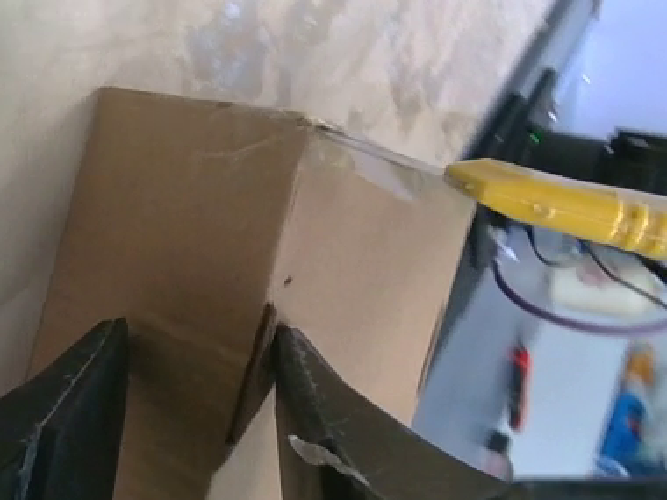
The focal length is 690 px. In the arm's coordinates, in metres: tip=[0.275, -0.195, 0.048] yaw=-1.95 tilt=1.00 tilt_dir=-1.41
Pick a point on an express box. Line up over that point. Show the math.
Express box: pixel (192, 253)
Going straight down, the gripper lands at: (89, 290)
Gap right in the picture ≈ 0.002 m
Gap up in the picture ≈ 0.018 m
Picture right, in the arm's axes = (cos(yaw), sin(yaw)) = (cos(-1.95), sin(-1.95)) = (-0.370, -0.929)
Picture up, in the arm's axes = (-sin(yaw), cos(yaw)) = (0.929, -0.370)
Move = gap right × picture right + gap up × picture up = 0.002 × (-0.370, -0.929) + 0.018 × (0.929, -0.370) = (0.016, -0.009) m
Goal = tip + move = (0.275, -0.195) + (0.016, -0.009) = (0.291, -0.204) m
Distance to move = √(0.016² + (-0.009)²) = 0.018 m
Lined up to begin with (within 0.02 m)? 0.018 < 0.02, so yes
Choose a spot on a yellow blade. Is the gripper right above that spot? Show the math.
Yellow blade: pixel (611, 216)
Going straight down, the gripper lands at: (89, 290)
Gap right in the picture ≈ 0.023 m
Gap up in the picture ≈ 0.037 m
Picture right, in the arm's axes = (cos(yaw), sin(yaw)) = (cos(-1.95), sin(-1.95)) = (-0.370, -0.929)
Picture up, in the arm's axes = (-sin(yaw), cos(yaw)) = (0.929, -0.370)
Move = gap right × picture right + gap up × picture up = 0.023 × (-0.370, -0.929) + 0.037 × (0.929, -0.370) = (0.026, -0.035) m
Goal = tip + move = (0.275, -0.195) + (0.026, -0.035) = (0.301, -0.230) m
Distance to move = √(0.026² + (-0.035)²) = 0.044 m
Lined up (within 0.02 m)? 0.044 ≥ 0.02, so no
